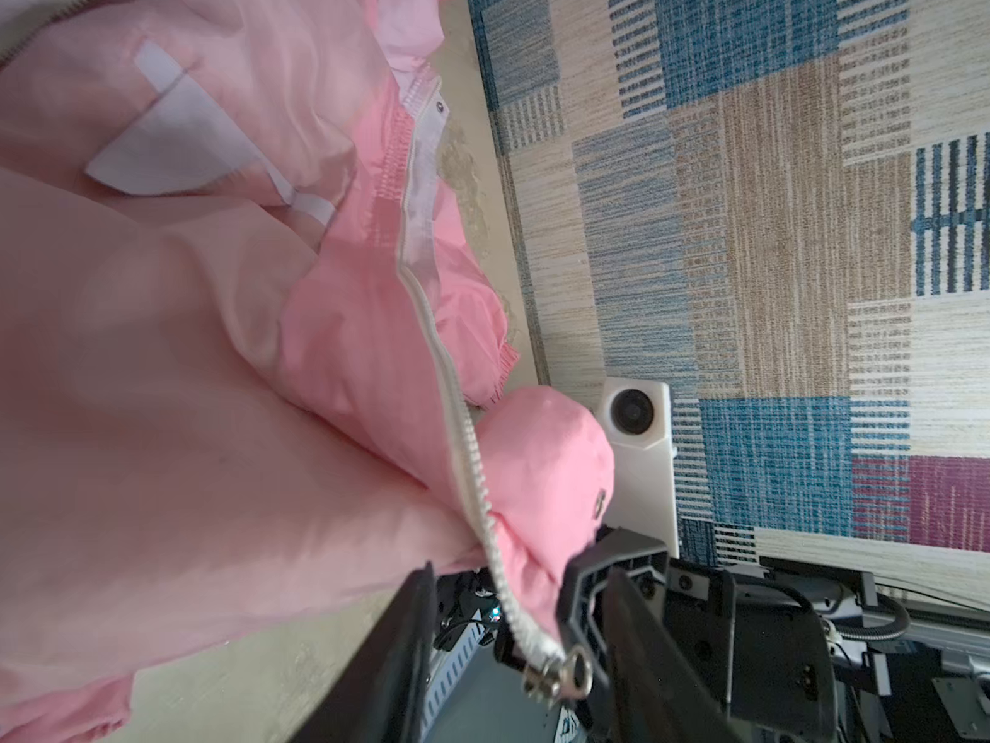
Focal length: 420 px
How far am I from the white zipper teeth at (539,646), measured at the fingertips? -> 48 millimetres in a straight line.
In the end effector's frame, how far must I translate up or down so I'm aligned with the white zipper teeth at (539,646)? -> Go 44 millimetres down.
